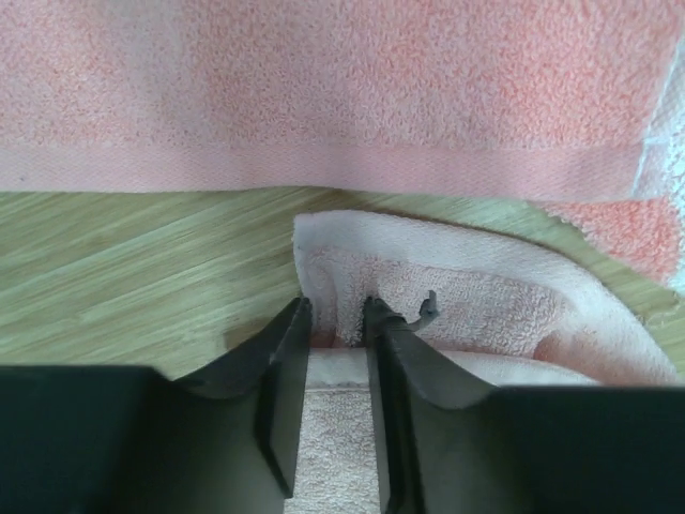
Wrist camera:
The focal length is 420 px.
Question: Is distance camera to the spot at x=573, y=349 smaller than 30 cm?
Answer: Yes.

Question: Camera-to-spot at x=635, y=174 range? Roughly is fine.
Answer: Roughly 11 cm.

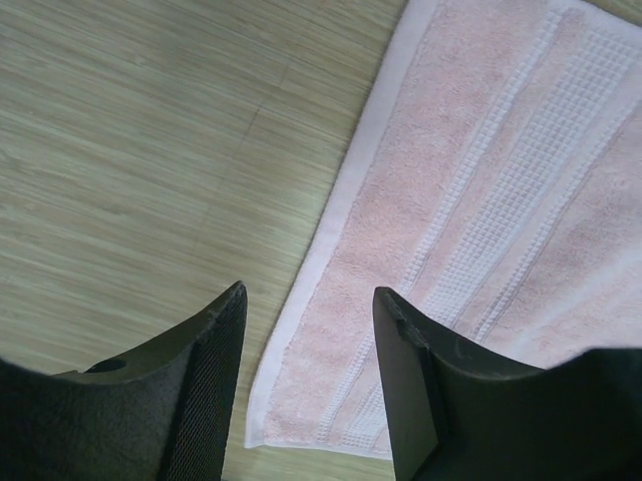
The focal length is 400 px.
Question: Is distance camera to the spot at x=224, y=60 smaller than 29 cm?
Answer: Yes.

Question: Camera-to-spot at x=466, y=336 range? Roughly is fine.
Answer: Roughly 28 cm.

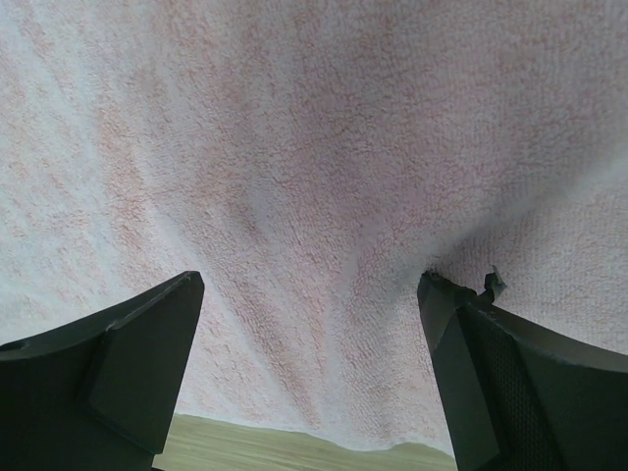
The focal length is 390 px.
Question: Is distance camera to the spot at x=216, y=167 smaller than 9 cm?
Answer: No.

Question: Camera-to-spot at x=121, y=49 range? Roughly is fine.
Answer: Roughly 15 cm.

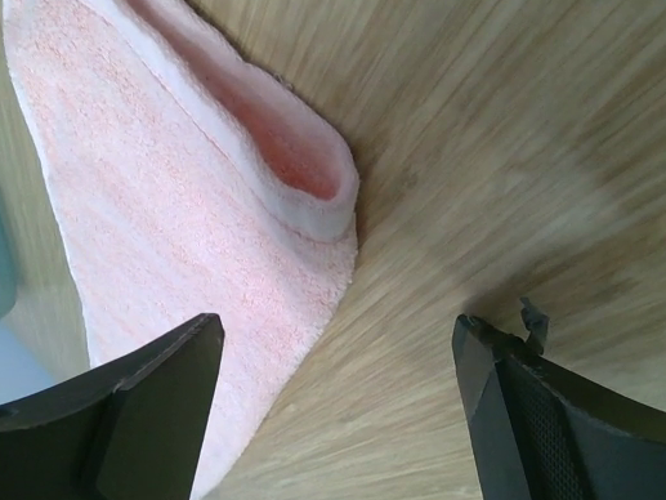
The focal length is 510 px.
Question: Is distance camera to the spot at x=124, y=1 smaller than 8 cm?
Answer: No.

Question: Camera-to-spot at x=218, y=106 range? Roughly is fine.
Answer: Roughly 15 cm.

